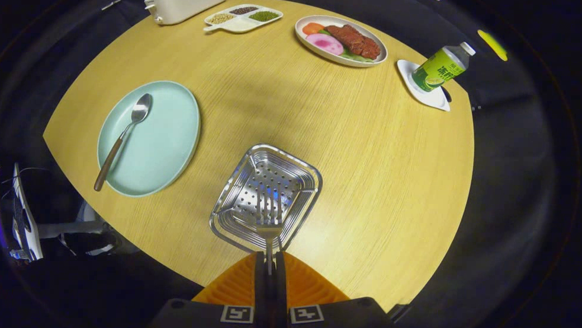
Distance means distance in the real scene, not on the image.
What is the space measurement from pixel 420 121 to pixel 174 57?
508 mm

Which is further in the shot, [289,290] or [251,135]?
[251,135]

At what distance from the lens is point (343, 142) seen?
28.0cm

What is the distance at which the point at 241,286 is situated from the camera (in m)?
0.083

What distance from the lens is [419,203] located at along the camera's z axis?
0.274m

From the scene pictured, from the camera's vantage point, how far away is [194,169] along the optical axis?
0.248 m

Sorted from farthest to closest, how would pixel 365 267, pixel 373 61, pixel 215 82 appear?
pixel 373 61 → pixel 215 82 → pixel 365 267

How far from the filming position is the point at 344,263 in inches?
9.52

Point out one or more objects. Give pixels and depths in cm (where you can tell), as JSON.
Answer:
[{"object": "cutlery holder", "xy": [266, 197]}, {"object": "spoon", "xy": [122, 139], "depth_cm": 23.3}, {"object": "green bottle", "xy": [441, 67]}, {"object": "plate", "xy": [167, 147], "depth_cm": 24.3}, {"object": "counter", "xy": [362, 153], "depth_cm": 28.0}, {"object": "white coaster", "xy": [424, 95], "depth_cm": 31.6}]

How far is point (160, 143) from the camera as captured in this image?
0.244 meters

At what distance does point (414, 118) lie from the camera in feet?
1.011

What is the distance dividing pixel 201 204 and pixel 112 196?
18.4cm

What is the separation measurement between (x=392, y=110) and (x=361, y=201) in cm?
19.7

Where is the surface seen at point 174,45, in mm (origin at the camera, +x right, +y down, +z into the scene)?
(-249, -318, 297)

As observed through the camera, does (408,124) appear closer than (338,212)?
No

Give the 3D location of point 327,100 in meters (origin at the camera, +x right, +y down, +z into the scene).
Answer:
(0.060, -0.117, 0.293)

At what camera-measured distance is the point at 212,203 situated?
0.790ft

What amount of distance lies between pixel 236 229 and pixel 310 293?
0.173m
